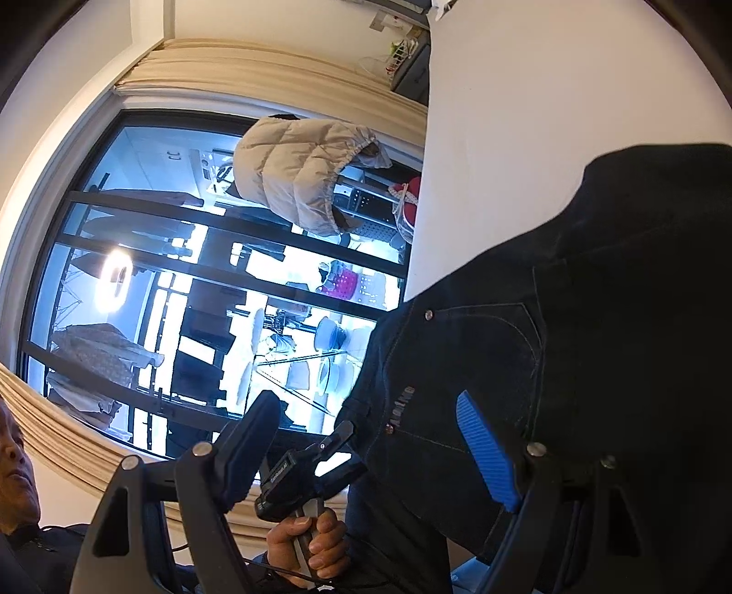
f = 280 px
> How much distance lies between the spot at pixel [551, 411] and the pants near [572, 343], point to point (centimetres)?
Approximately 4.4 cm.
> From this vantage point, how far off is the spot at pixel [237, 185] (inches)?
About 41.9 in from the camera.
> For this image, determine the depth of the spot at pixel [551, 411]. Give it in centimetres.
Approximately 14.1 cm.
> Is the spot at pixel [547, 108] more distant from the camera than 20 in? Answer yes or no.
no
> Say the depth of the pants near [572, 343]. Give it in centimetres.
14.1 cm or so.
